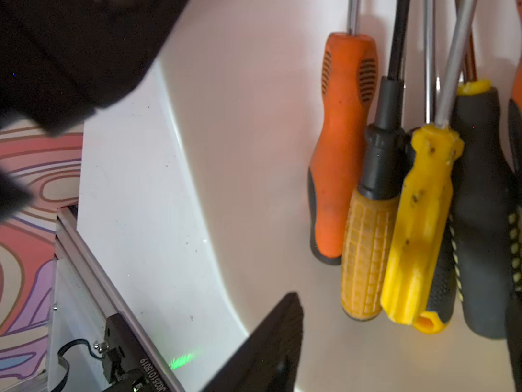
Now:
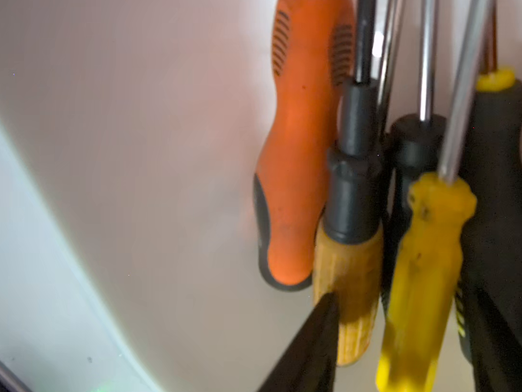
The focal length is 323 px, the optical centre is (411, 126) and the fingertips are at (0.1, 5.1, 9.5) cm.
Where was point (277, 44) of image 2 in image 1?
[324, 74]
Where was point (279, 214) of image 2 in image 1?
[323, 196]
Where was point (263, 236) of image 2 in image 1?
[312, 216]
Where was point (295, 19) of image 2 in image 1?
[335, 55]
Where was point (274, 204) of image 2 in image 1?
[319, 188]
